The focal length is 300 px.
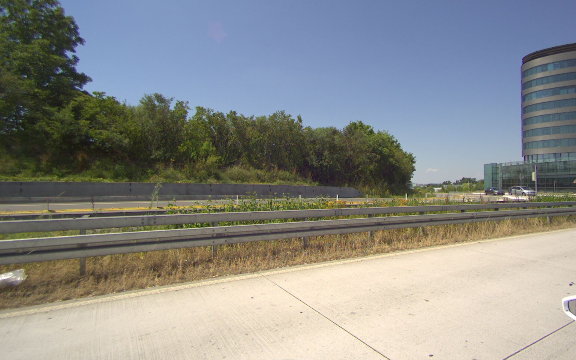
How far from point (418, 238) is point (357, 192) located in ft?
86.1

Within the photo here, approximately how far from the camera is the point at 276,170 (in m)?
26.0

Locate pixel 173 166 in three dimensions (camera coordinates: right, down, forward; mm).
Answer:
(-8574, -1098, 21669)

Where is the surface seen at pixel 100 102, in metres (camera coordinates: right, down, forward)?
(-12.70, -5.15, 19.82)

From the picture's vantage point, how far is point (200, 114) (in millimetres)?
25602

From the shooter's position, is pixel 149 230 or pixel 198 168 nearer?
pixel 149 230

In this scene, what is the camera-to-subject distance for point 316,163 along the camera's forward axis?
28.5 m

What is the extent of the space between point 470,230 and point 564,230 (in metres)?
3.74

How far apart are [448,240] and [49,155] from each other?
20.4 metres

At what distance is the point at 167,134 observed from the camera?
22513 mm

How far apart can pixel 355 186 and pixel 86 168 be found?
25.5 metres

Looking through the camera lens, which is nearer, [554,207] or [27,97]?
[554,207]

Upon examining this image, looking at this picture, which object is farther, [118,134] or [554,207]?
[118,134]

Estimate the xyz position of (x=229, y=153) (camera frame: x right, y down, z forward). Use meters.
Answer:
(-5.16, -2.36, 25.06)

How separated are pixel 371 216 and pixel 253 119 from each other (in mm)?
23120

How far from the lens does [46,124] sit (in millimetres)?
18131

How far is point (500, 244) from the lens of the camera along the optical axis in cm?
743

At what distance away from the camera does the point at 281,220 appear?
23.4 feet

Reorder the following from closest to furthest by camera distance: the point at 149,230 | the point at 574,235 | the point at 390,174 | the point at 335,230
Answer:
1. the point at 149,230
2. the point at 335,230
3. the point at 574,235
4. the point at 390,174

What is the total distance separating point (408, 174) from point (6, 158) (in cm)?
5954

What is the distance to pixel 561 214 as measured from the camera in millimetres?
13300

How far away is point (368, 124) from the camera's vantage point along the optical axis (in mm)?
42622

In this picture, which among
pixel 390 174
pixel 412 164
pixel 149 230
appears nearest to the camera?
pixel 149 230
